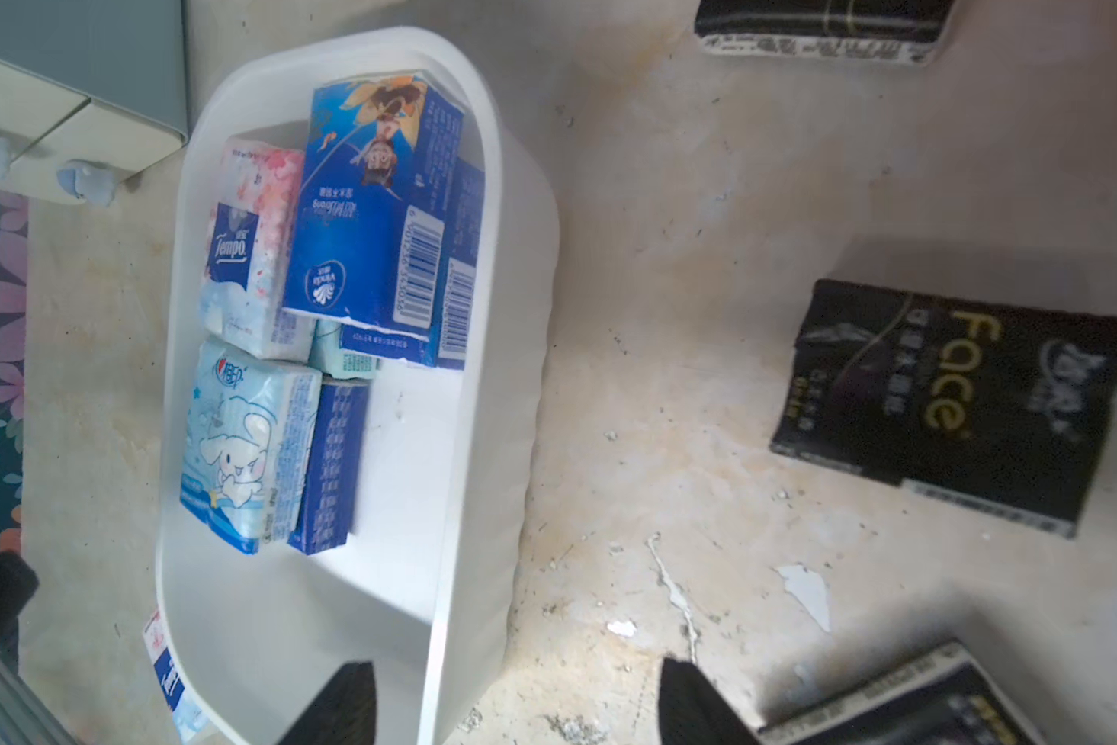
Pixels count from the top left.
How wide is the blue pack at [383, 126], so I know how far to open the claw?
Answer:
The blue pack at [383, 126]: about 5.0 cm.
Compute the depth of the white storage box in camera coordinates.
Answer:
It's roughly 23.7 cm from the lens.
How far from the camera would you say the blue pack at [383, 126] is?
Answer:
The blue pack at [383, 126] sits about 15.8 cm away.
